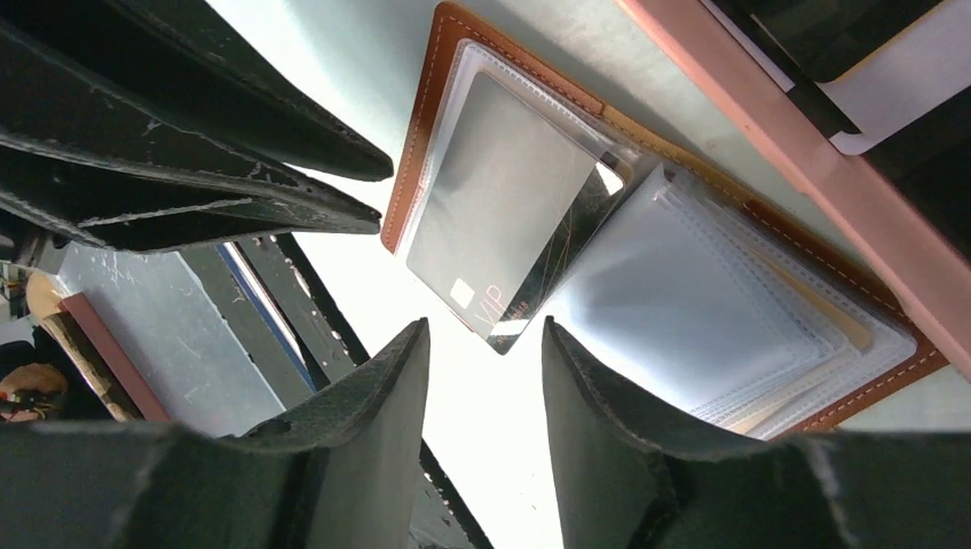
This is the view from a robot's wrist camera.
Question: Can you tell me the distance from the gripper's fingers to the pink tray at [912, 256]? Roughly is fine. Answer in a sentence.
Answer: Measured at the fingertips, my distance to the pink tray at [912, 256] is 10cm.

